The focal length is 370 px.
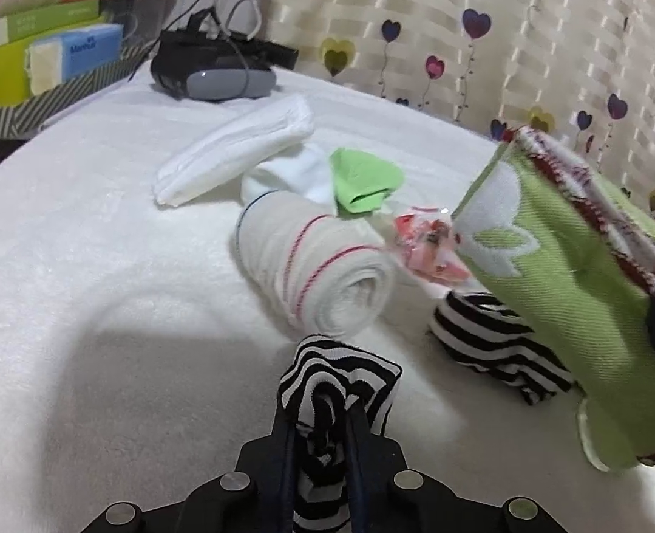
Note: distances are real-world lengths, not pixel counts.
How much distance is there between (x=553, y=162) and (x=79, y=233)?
224 mm

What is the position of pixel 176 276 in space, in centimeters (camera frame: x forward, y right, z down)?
(17.4, -7.4, 0.4)

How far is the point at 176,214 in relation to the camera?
8.28 inches

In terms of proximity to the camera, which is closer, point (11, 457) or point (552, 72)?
point (11, 457)

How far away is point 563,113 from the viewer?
26.04 inches

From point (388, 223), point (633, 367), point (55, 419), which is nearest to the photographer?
point (633, 367)

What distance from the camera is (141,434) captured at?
0.369 feet

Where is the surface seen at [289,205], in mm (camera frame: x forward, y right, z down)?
(165, -17, -27)

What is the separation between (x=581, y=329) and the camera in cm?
8.9

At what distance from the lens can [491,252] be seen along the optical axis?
0.106m

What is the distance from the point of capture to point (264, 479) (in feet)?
0.246

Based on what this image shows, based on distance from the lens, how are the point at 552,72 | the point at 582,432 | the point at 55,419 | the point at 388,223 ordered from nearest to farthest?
1. the point at 55,419
2. the point at 582,432
3. the point at 388,223
4. the point at 552,72

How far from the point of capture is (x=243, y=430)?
12.6cm

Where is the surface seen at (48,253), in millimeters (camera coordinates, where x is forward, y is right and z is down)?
(162, -151, -12)

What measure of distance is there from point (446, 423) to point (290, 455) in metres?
0.093

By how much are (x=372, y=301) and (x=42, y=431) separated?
14.2 cm

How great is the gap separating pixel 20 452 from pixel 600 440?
267 mm

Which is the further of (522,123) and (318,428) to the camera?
(522,123)

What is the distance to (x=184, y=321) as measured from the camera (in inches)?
6.13

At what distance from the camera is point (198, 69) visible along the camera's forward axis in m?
0.341

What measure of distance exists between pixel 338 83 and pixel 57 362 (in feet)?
2.157

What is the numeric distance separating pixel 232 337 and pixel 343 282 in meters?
0.057
